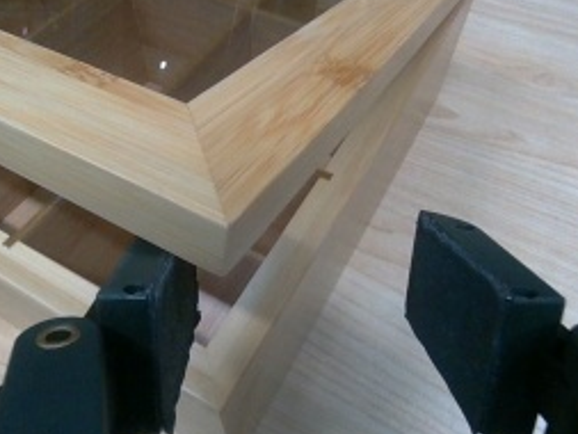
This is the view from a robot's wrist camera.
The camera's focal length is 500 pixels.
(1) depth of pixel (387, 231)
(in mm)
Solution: ~240 mm.
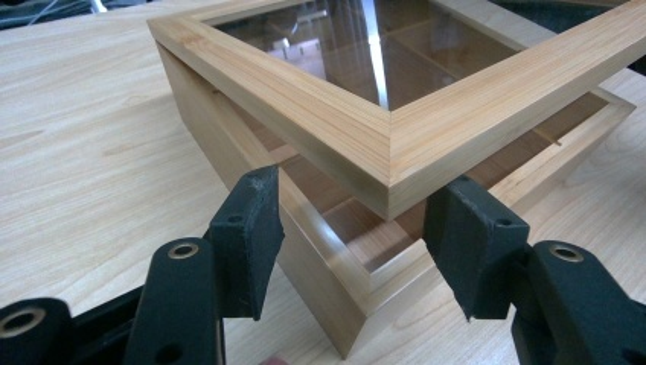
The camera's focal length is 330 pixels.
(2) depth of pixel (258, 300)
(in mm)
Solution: ~78 mm.
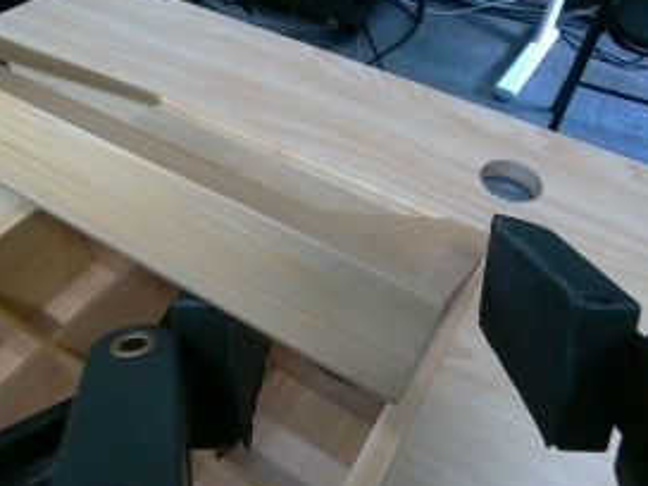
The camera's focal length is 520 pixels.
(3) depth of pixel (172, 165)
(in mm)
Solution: ~83 mm.
